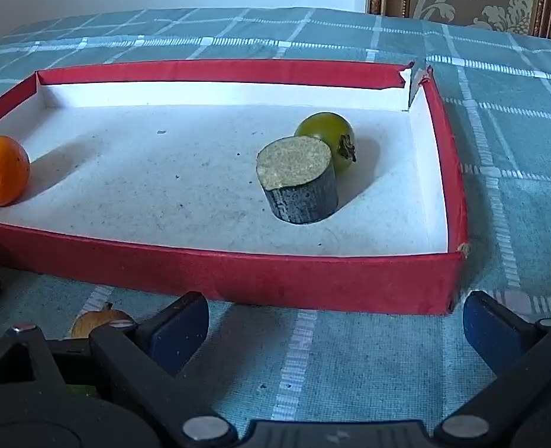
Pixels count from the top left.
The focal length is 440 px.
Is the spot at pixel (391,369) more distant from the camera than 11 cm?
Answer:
Yes.
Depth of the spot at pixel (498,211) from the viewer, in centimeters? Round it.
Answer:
Approximately 21 cm.
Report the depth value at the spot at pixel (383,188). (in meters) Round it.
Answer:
0.23 m from the camera.
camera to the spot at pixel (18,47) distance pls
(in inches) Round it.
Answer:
Roughly 20 in.
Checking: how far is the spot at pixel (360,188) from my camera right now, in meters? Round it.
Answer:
0.23 m, roughly.
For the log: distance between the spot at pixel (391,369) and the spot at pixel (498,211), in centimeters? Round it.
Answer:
It's about 12 cm.
